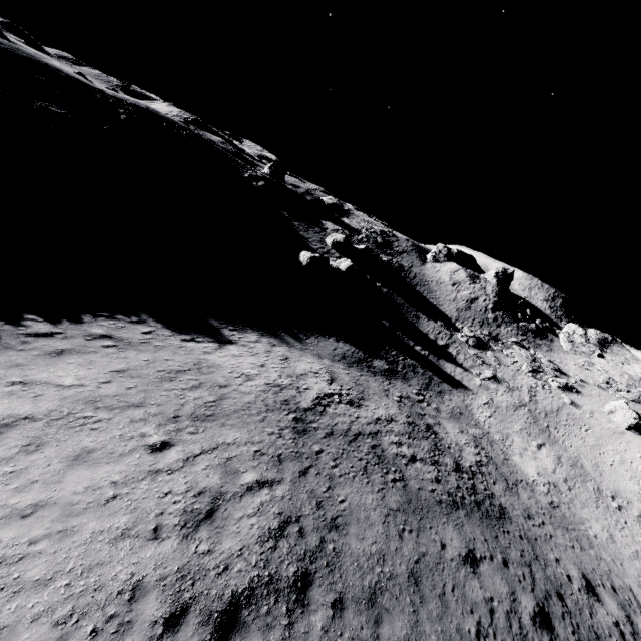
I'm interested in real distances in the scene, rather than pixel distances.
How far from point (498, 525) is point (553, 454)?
14.9m

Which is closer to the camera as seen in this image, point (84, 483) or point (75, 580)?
point (75, 580)

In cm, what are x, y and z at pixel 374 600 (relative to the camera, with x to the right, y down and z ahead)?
(152, 795, 910)

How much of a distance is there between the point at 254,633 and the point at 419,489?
965 cm

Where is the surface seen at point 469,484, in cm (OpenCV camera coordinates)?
(812, 894, 1750)

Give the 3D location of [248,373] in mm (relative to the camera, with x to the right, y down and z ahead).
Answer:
(-3683, 2704, 16484)

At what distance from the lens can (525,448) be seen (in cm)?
2592

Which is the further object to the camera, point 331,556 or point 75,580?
point 331,556

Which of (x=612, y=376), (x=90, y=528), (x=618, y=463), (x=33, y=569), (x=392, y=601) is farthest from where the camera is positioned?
(x=612, y=376)

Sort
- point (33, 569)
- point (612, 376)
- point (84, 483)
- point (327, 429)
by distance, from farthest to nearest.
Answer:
point (612, 376) → point (327, 429) → point (84, 483) → point (33, 569)

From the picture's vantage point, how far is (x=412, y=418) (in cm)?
2150

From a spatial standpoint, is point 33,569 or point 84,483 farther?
point 84,483

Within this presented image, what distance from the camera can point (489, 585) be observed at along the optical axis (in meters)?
11.8

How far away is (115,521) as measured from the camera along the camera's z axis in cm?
791

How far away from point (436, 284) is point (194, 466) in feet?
130

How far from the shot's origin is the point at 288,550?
30.0ft

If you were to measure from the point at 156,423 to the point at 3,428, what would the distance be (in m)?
3.84

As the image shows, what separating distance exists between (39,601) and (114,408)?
18.1ft

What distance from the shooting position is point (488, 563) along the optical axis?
1280 cm

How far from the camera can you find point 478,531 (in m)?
14.3

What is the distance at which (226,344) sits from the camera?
18156 millimetres

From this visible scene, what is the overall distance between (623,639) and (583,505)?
10.8 metres

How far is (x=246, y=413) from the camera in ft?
44.6
